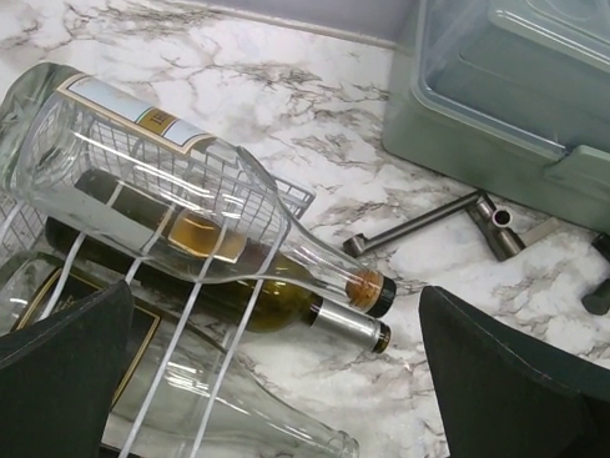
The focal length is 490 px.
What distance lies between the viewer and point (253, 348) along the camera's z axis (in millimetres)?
440

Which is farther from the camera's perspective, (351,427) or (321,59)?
(321,59)

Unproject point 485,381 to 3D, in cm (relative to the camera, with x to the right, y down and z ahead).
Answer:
(3.7, 3.1, 9.9)

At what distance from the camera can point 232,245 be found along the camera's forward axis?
0.995 feet

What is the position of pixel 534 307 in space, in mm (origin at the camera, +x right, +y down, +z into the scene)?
(258, 88, 549)

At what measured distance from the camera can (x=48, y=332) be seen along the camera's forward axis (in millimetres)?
101

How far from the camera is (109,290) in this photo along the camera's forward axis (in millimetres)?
135

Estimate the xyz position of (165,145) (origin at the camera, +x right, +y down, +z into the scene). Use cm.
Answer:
(-7.8, -4.7, 27.3)

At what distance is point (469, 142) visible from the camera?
1.661 ft

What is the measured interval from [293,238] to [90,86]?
0.148 m

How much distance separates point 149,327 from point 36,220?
160 millimetres

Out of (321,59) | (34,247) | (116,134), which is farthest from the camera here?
(321,59)

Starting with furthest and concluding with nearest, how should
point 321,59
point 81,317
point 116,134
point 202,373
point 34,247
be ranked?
1. point 321,59
2. point 34,247
3. point 202,373
4. point 116,134
5. point 81,317

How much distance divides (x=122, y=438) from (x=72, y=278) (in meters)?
0.119

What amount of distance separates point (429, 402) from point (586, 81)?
323mm

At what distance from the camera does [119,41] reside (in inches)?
20.66

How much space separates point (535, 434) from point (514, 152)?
1.529 ft

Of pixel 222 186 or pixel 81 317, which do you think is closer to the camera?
pixel 81 317

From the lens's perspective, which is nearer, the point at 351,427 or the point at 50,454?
the point at 50,454

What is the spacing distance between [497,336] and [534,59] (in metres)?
0.393

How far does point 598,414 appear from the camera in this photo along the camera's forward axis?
6.3 centimetres

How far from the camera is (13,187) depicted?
0.278m

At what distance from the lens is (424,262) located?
0.529 m
